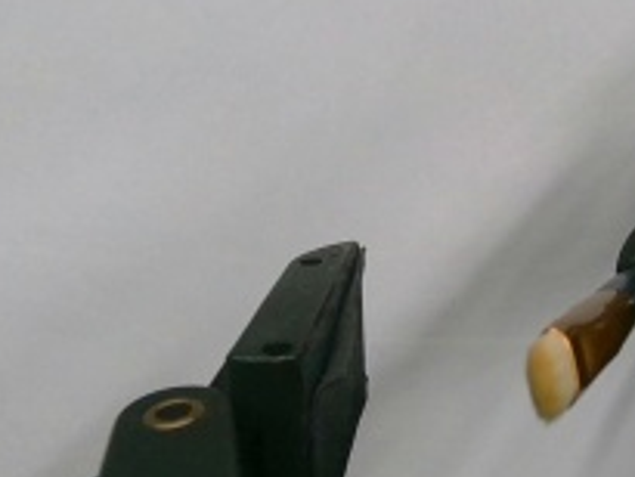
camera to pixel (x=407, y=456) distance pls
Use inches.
7.4
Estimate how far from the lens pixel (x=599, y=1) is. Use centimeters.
28.5
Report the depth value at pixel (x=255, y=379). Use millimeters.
76
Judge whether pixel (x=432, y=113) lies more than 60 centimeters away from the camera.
no
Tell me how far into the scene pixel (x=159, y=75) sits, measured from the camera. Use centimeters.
24.5
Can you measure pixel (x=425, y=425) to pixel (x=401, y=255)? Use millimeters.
56
